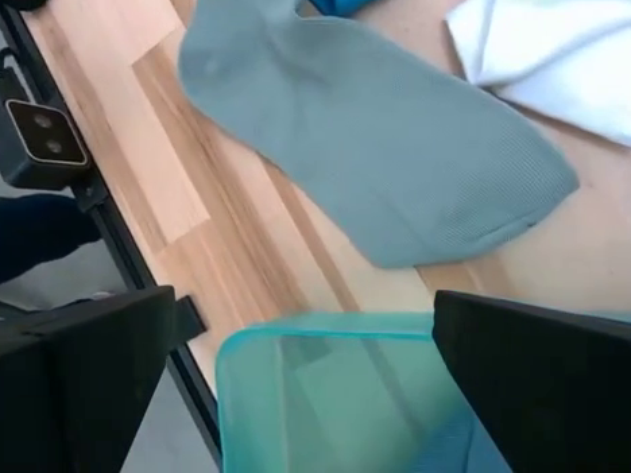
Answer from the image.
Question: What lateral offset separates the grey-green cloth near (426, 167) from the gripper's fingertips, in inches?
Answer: Right 2.6 inches

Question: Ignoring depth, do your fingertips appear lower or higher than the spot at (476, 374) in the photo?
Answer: Higher

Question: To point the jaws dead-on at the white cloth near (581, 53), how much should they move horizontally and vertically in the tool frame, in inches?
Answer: Right 5.0 inches, up 2.5 inches

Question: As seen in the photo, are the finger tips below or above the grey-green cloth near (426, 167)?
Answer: Below

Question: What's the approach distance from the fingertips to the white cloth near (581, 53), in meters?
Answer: About 0.111 meters

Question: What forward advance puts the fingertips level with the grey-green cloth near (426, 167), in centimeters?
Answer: About 11.0 centimeters

